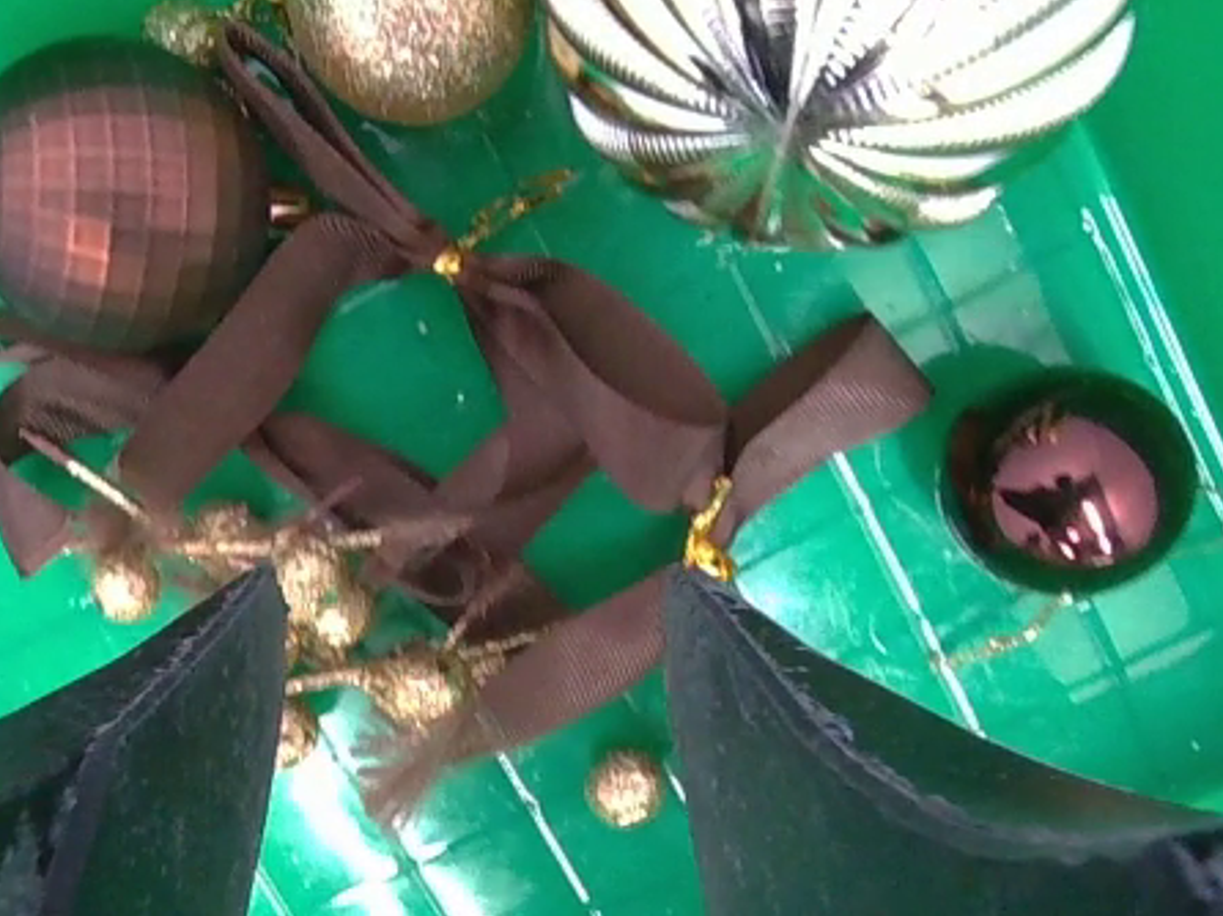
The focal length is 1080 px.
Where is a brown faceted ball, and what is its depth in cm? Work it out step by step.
Location: (116, 190)
Edges: (4, 300), (218, 87)
Size in pixels = √((218 − 4)² + (300 − 87)²) = 302 px
Physical size ≈ 4.5 cm
Depth = focal length × physical size ÷ size in pixels = 1080 × 4.5 ÷ 302 = 16.1 cm
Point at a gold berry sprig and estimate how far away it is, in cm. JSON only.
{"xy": [319, 599], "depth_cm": 18.4}
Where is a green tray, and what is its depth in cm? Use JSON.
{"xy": [1210, 204], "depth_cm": 16.1}
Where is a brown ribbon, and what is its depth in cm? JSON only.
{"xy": [525, 410], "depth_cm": 18.5}
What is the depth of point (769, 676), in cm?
10.1
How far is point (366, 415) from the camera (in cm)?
19.8
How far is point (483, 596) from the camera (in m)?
0.190
